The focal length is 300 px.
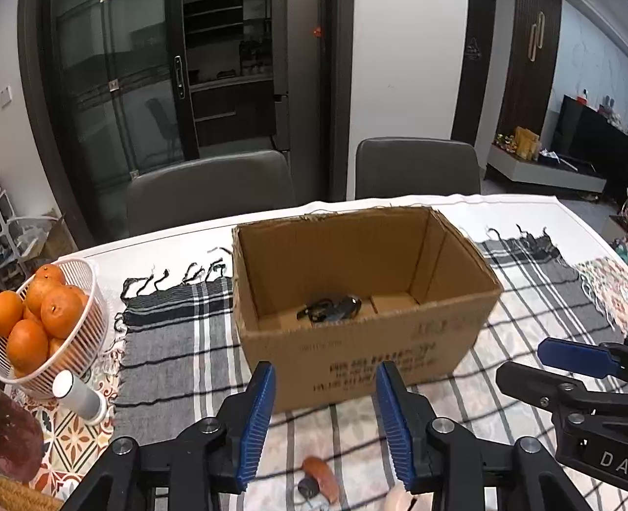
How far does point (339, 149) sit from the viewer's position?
4.635ft

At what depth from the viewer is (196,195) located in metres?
0.597

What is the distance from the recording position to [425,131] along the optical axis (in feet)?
4.639

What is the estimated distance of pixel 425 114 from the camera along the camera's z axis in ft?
4.436

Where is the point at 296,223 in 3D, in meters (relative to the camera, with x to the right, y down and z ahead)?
(-0.018, -0.034, 0.320)

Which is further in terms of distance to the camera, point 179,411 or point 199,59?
point 199,59

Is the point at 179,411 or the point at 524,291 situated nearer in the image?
the point at 179,411

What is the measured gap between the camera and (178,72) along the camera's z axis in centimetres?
107.2

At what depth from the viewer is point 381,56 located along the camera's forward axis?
113.3 centimetres

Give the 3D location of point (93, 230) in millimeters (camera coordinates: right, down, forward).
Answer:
(-1302, -195, 1431)

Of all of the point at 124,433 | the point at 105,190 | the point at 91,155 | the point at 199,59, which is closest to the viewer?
the point at 124,433

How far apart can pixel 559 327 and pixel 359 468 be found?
39.6cm

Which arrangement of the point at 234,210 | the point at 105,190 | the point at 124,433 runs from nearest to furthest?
the point at 124,433, the point at 234,210, the point at 105,190

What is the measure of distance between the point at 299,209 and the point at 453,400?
463 mm

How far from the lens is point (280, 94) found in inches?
55.30

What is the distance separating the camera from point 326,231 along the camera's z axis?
33.3 cm

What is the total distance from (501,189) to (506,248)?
2.340 metres

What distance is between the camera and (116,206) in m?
1.411

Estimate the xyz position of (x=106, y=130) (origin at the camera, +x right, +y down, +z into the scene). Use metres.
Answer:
(-1.019, -0.657, 1.141)

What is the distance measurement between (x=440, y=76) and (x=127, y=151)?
1.588m

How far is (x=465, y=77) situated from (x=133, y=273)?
340.2cm

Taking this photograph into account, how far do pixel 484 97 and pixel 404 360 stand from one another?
120.93 inches
